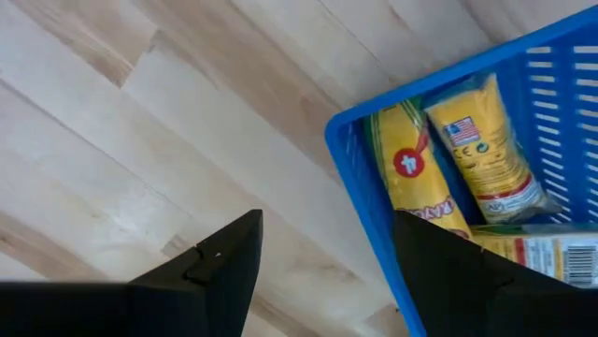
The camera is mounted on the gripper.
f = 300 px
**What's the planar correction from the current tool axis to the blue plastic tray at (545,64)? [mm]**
101 millimeters right and 52 millimeters up

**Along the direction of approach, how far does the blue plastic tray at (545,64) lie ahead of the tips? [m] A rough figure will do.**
0.05 meters

